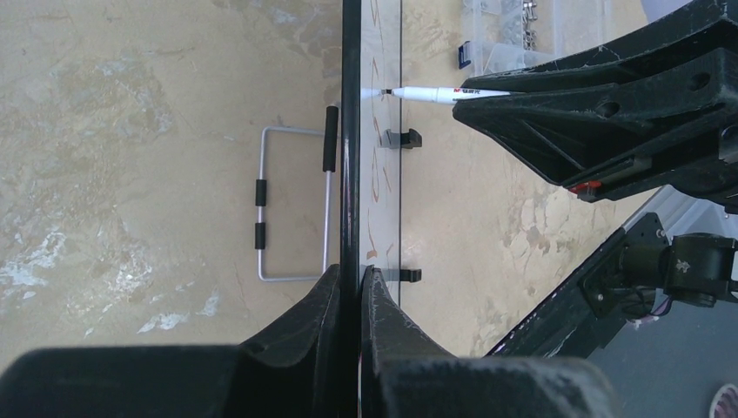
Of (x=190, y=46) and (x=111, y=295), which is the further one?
(x=190, y=46)

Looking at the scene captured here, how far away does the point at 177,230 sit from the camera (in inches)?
13.54

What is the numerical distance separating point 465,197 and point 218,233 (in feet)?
0.950

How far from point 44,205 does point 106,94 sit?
0.107 meters

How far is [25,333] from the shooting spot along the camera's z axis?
30.0cm

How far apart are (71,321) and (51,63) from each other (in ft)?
0.715

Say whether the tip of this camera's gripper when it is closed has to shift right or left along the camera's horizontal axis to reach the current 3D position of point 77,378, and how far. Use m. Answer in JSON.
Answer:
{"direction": "left", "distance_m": 0.017}

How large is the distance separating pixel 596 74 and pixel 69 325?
424 mm

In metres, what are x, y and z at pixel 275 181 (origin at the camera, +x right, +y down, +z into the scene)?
(-0.101, -0.031, 0.379)

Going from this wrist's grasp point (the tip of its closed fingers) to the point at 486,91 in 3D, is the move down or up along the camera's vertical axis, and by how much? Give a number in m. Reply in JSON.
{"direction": "up", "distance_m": 0.096}

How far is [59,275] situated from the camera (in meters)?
0.309

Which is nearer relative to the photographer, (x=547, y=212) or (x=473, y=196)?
(x=473, y=196)

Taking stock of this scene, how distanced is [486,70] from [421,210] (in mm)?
194

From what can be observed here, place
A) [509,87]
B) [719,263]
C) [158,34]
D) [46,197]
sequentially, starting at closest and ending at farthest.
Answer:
[509,87]
[46,197]
[158,34]
[719,263]

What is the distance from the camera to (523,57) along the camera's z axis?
0.478 m

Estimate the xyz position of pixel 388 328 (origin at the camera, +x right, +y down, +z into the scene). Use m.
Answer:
(0.003, 0.026, 0.085)

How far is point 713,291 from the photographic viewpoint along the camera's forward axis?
1.427 feet

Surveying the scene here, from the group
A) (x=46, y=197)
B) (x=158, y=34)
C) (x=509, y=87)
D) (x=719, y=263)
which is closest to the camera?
(x=509, y=87)

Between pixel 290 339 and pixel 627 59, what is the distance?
0.652ft

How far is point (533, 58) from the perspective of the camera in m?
0.484

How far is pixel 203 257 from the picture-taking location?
13.86 inches

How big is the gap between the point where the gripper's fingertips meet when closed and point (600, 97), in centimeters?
14.5

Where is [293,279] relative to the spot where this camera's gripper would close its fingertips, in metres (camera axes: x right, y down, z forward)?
(-0.075, 0.044, 0.234)

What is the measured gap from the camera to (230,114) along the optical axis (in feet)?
1.191

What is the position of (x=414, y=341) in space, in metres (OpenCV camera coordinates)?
(0.008, 0.027, 0.078)

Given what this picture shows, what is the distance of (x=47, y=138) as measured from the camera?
0.308 metres

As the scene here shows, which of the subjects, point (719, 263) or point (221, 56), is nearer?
point (221, 56)
